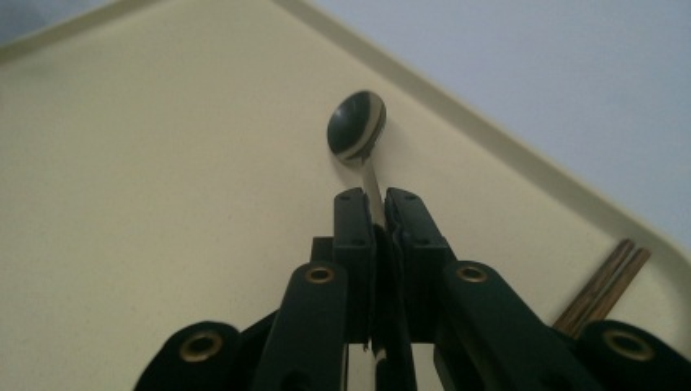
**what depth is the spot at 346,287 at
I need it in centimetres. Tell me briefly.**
Seen from the camera, the spot at 346,287 lies at a depth of 6.7 centimetres.

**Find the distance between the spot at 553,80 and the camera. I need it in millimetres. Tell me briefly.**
The spot at 553,80 lies at roughly 213 millimetres from the camera.

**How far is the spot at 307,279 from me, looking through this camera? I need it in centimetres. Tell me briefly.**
The spot at 307,279 has a depth from the camera of 7.1 centimetres.

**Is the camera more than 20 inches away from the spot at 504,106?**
no

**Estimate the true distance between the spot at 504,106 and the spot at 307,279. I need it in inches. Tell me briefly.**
From the spot at 504,106 to the spot at 307,279 it is 7.0 inches.

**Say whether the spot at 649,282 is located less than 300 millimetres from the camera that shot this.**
yes

